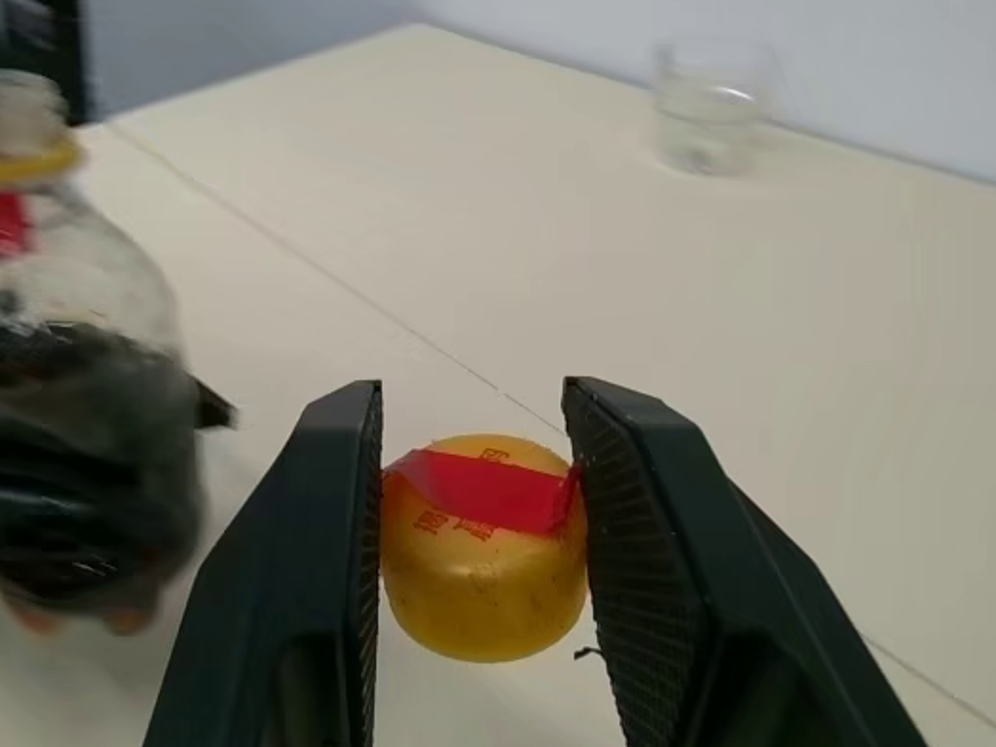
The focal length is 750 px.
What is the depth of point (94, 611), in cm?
18.8
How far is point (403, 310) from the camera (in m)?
0.422
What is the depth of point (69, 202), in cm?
16.6
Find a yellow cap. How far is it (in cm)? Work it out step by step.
Position in the image: (483, 540)
Opposite edges: (484, 434), (484, 662)
Size in the image = 662 - 434 = 228 px
Physical size ~ 2.8 cm
Depth = focal length * physical size / size in the image = 750 * 2.8 / 228 = 9.2 cm
